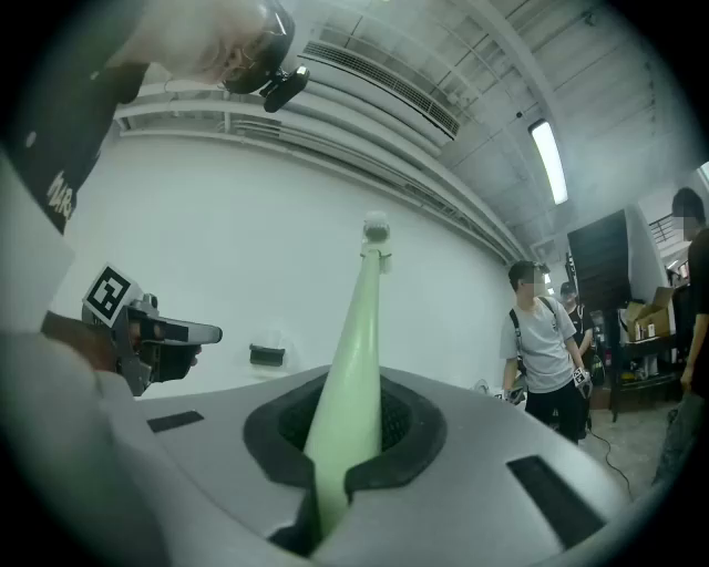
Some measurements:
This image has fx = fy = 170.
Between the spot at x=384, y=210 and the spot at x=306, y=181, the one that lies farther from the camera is the spot at x=384, y=210.
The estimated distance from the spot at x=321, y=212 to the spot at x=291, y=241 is 0.36 m.
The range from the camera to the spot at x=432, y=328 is 1.42 m.
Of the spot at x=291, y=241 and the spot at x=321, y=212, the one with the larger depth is the spot at x=321, y=212.
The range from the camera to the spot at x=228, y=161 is 0.98 m.
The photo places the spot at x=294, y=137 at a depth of 1.12 m.
